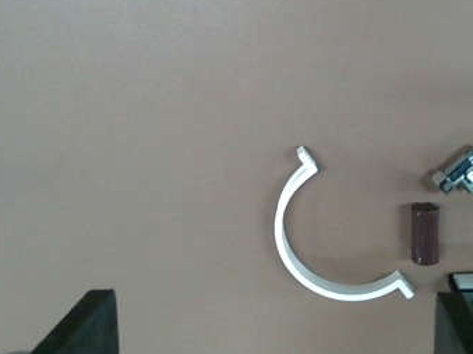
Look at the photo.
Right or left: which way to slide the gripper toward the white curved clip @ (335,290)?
Right
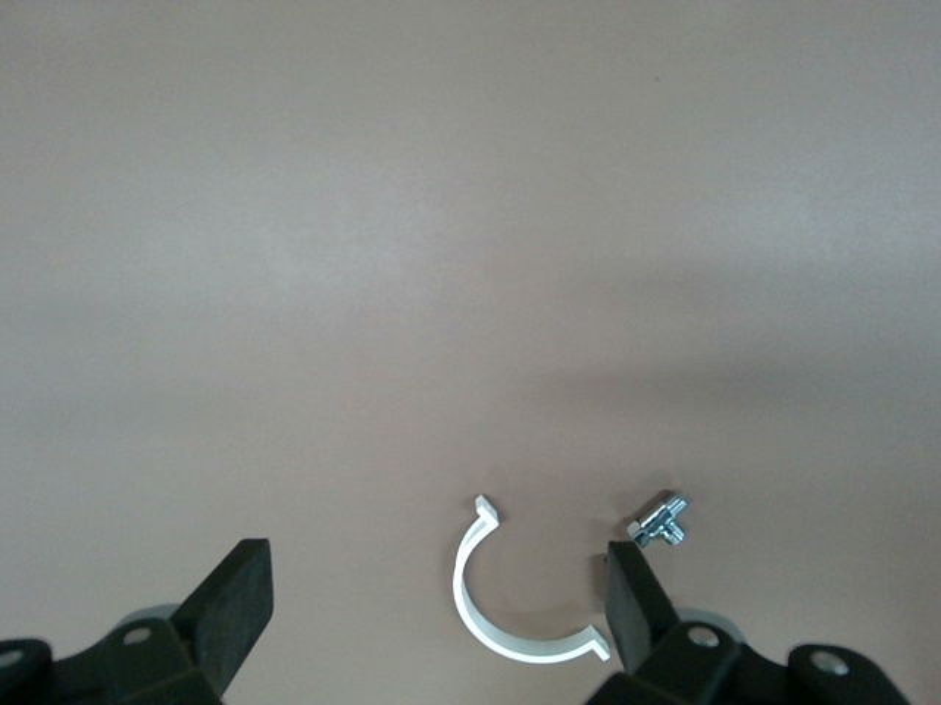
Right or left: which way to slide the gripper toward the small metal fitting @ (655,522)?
Right
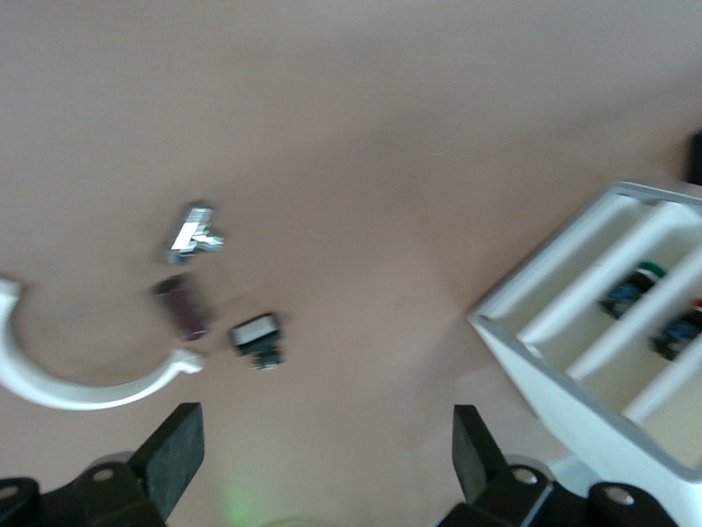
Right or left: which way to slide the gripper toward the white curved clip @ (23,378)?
Left
